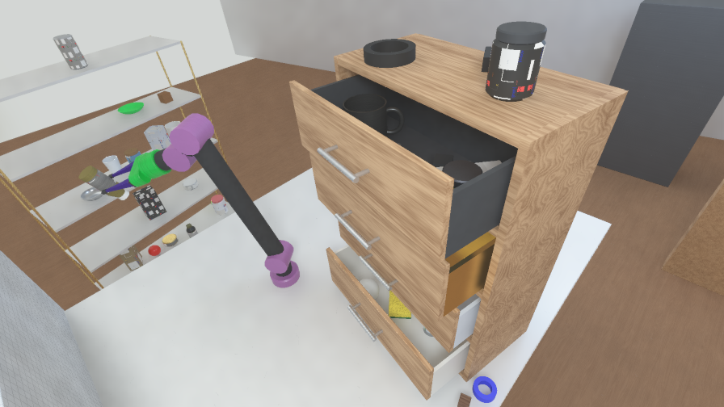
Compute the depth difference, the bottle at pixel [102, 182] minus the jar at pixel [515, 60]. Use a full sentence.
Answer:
The range offset of the bottle at pixel [102, 182] beyond the jar at pixel [515, 60] is 18.5 inches.
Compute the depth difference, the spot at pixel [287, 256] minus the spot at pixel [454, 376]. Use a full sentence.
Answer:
The range offset of the spot at pixel [287, 256] beyond the spot at pixel [454, 376] is 7.6 inches.
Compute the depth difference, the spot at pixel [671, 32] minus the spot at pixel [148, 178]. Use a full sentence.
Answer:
The range offset of the spot at pixel [671, 32] beyond the spot at pixel [148, 178] is 37.7 inches.
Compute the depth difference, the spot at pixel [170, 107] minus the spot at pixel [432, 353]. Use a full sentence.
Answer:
The range offset of the spot at pixel [170, 107] beyond the spot at pixel [432, 353] is 33.6 inches.
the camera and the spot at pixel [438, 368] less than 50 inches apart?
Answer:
yes
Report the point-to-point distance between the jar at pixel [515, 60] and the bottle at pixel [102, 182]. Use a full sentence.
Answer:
The 3D distance between the jar at pixel [515, 60] and the bottle at pixel [102, 182] comes to 40.9 inches.
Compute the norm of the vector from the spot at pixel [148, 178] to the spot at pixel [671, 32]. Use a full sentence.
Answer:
The distance separating the spot at pixel [148, 178] and the spot at pixel [671, 32] is roughly 101.3 inches.
